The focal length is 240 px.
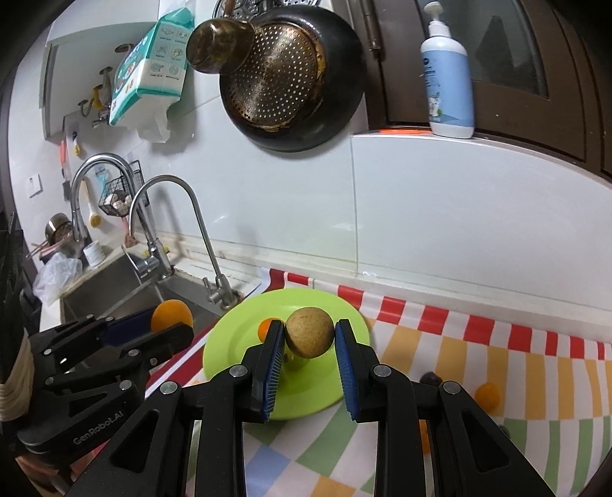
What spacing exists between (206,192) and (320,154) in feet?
0.908

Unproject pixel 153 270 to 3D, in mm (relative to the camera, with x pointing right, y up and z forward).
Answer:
(-415, -19, 529)

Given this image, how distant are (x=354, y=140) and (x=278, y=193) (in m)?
0.149

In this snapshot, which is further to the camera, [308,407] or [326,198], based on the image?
[326,198]

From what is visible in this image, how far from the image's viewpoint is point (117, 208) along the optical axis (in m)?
0.527

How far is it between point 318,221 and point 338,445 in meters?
0.296

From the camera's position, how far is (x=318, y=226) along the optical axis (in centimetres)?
35.5

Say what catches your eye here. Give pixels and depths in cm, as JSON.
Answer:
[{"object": "round brown fruit", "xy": [310, 332], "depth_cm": 11.2}, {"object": "green plate", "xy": [233, 344], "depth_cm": 30.4}]

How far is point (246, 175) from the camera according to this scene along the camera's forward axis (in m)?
0.372

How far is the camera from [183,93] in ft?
1.102

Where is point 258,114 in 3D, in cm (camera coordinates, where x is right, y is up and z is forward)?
(-6.6, 19.3, 25.8)

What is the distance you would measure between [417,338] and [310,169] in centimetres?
27.5

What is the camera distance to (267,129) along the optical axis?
10.48 inches

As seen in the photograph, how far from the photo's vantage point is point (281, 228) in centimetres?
39.4

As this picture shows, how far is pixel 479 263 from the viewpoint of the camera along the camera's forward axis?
252 millimetres

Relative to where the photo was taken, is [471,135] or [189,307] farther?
[189,307]

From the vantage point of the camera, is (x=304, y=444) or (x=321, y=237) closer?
(x=304, y=444)

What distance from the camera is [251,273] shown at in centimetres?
46.5
